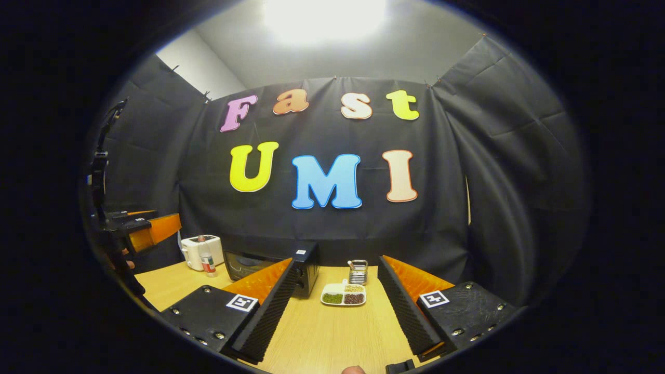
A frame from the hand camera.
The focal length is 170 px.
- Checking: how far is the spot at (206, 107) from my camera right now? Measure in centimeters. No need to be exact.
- 97 cm.
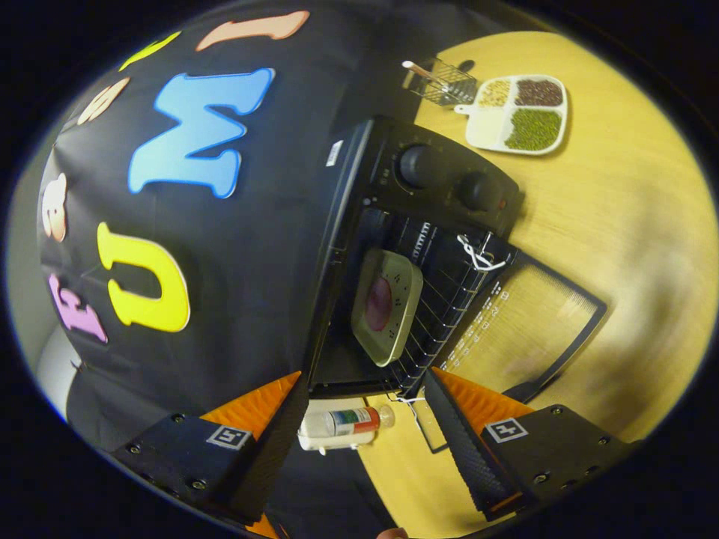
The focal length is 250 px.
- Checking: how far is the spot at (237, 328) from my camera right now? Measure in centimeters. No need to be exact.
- 57 cm.
